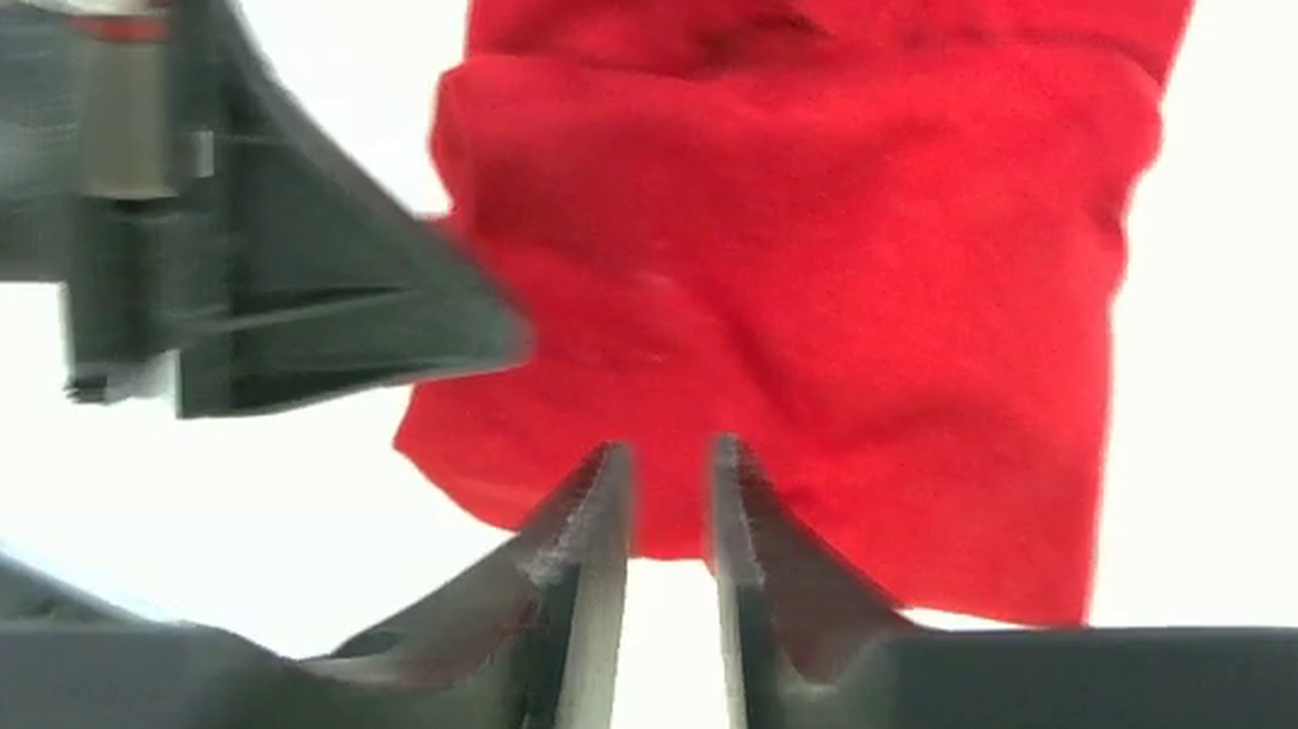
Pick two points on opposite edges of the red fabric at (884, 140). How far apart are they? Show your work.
True size ≈ 20.3 cm
Opposite edges: (461, 65), (1131, 184)
Apparent size = √((1131 − 461)² + (184 − 65)²) = 680 px
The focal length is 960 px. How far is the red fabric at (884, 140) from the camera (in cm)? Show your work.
Distance = focal length × true size ÷ apparent size = 960 × 20.3 ÷ 680 = 28.7 cm
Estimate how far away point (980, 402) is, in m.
0.258
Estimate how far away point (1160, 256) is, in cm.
28.0
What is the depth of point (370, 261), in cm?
21.9
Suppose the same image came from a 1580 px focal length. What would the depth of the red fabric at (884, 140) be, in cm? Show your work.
Distance = focal length × true size ÷ apparent size = 1580 × 20.3 ÷ 680 = 47.2 cm
